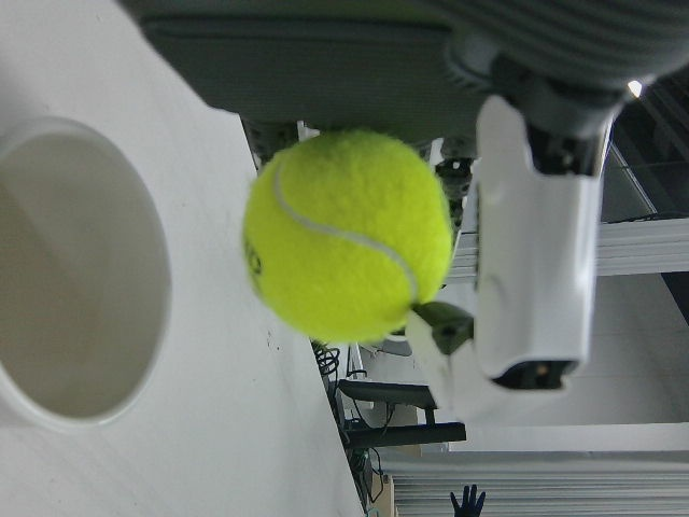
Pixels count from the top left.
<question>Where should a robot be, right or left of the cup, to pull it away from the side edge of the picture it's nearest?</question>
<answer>right</answer>
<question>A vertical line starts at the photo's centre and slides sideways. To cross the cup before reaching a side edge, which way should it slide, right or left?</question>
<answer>left</answer>
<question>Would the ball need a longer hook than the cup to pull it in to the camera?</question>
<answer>no</answer>
